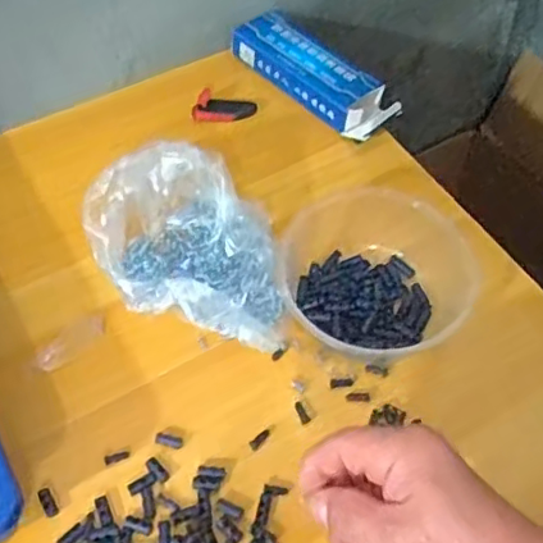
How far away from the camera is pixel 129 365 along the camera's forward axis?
53.2cm

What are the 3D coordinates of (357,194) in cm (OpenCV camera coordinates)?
(6.8, -6.1, 55.8)

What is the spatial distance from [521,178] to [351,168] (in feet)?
1.614

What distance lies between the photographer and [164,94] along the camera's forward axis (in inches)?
27.59

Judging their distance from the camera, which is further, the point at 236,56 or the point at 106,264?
the point at 236,56

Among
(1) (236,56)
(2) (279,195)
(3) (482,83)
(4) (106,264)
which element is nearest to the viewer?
(4) (106,264)

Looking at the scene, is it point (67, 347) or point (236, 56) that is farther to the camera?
point (236, 56)

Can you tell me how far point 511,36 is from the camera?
0.981m

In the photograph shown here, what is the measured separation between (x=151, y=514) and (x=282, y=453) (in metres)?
0.094

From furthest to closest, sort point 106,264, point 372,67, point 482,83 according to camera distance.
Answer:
1. point 482,83
2. point 372,67
3. point 106,264

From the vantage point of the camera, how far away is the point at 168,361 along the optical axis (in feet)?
1.756

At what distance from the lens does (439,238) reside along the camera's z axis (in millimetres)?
549

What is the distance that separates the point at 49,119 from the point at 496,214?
701mm

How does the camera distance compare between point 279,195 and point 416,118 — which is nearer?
point 279,195

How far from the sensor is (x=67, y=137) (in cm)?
66.9

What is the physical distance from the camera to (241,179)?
2.153 ft

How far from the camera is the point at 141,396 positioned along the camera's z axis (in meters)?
0.519

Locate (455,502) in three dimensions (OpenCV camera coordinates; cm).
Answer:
(8.9, 11.1, 35.1)

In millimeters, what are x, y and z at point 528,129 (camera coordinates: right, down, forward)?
(363, -200, 1001)

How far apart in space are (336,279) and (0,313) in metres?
0.260

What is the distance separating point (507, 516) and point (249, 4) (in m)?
0.563

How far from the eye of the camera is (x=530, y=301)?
550mm

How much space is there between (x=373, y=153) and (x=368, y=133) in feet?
0.061
